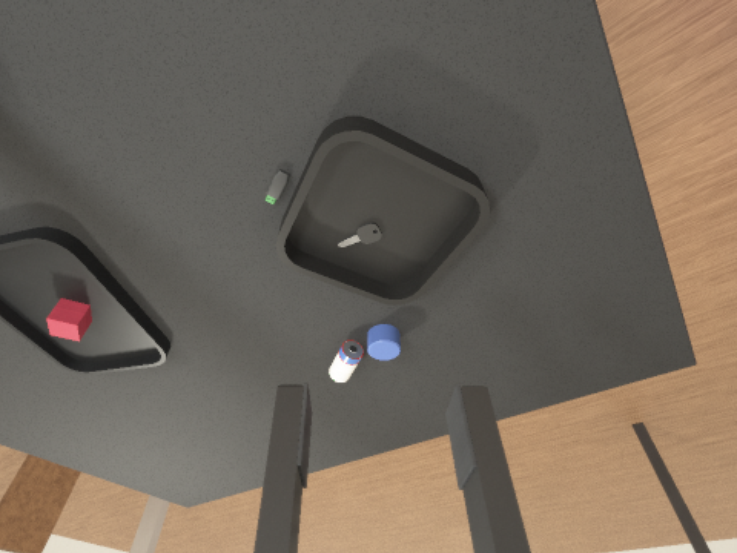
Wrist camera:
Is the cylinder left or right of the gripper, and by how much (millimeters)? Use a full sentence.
Measured left/right from the fingertips, the cylinder sits 26 millimeters to the right.
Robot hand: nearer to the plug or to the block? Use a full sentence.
If you compare the plug and the block, the one nearest the gripper jaws is the plug.
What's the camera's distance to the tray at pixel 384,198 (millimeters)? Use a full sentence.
Seen from the camera, the tray at pixel 384,198 lies at a depth of 321 millimeters.
